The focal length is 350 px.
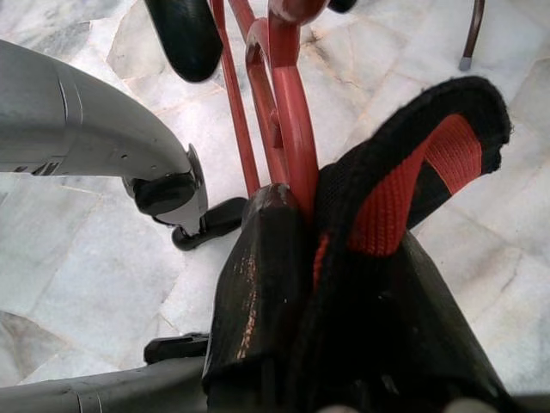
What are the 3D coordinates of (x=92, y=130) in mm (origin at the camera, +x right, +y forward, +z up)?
(-155, 291, 63)

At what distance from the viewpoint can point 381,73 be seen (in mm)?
881

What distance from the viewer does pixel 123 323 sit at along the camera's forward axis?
0.776 m

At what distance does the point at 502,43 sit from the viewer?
882 millimetres

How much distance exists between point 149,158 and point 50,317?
65.3cm

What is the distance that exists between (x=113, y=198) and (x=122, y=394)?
0.660 metres

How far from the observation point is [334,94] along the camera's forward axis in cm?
87.7

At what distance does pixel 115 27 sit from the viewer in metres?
1.002

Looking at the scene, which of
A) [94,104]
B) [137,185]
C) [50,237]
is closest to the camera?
[94,104]

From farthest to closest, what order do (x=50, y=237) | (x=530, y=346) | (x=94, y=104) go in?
1. (x=50, y=237)
2. (x=530, y=346)
3. (x=94, y=104)

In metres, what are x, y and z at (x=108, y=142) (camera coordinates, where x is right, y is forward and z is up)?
(-0.151, 0.312, 0.056)

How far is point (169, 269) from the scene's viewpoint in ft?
2.617

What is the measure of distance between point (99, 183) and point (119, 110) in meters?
0.639

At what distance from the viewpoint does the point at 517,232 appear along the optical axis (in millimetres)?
757

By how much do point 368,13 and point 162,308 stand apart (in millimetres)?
911

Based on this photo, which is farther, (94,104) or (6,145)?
(94,104)

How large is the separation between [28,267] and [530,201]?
3.874 ft

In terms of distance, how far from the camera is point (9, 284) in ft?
2.737

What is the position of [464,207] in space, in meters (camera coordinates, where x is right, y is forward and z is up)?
(0.423, 0.781, -0.007)

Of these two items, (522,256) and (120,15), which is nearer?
(522,256)

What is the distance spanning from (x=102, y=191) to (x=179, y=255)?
0.268m

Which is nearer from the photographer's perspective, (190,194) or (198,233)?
(190,194)

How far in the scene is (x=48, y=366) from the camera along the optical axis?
772 mm
